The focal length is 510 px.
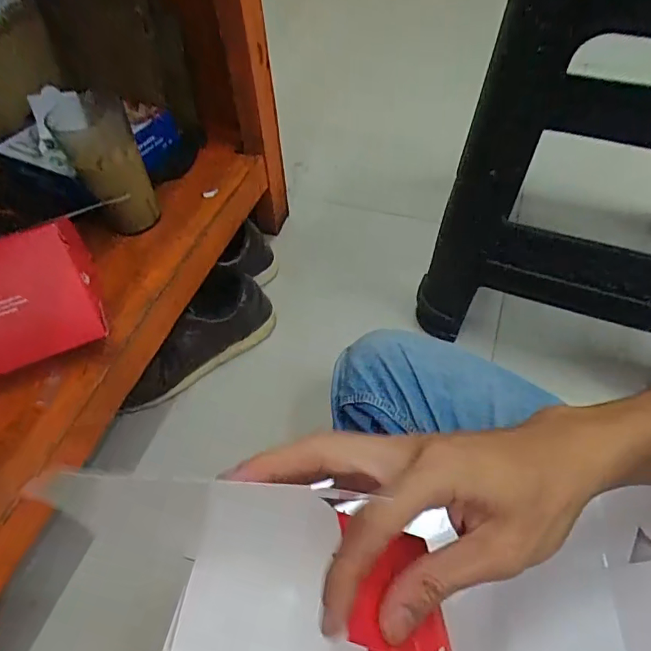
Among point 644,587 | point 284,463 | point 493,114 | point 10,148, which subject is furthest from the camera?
point 10,148

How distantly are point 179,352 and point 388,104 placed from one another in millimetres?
473

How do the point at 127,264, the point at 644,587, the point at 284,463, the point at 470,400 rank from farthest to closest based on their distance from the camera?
the point at 127,264 → the point at 470,400 → the point at 644,587 → the point at 284,463

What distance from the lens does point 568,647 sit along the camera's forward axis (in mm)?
347

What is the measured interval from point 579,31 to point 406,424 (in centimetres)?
33.0

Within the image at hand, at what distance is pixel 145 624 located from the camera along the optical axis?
456 millimetres

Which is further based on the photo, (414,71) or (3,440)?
(414,71)

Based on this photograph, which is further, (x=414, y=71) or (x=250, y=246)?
(x=250, y=246)

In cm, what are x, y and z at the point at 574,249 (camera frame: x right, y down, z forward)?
(24.0, -7.4, 48.8)

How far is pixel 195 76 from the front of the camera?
0.661 m

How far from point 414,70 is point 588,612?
58.6cm

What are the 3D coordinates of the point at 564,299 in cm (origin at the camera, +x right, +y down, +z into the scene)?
(24.7, -2.7, 52.1)

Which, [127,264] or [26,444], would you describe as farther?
[127,264]

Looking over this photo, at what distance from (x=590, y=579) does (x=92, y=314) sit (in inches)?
17.93

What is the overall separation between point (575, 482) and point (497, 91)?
310mm

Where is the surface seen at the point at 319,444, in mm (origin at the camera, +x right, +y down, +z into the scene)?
(-3, 57, 244)

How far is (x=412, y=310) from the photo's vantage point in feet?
2.203

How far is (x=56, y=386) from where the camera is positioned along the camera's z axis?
46.6cm

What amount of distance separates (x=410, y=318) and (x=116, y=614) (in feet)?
1.511

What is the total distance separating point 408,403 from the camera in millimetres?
468

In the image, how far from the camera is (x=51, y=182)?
59.0 centimetres

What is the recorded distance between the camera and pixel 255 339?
67.1 cm

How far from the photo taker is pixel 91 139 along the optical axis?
1.656 feet
